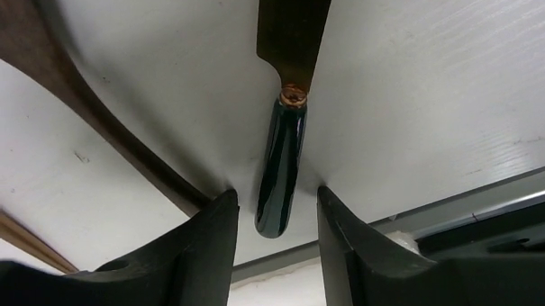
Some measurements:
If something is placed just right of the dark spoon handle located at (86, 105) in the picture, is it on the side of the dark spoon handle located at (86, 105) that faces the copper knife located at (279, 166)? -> yes
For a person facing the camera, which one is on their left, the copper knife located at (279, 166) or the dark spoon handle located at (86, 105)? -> the copper knife
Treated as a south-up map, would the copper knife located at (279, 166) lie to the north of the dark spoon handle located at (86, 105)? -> yes
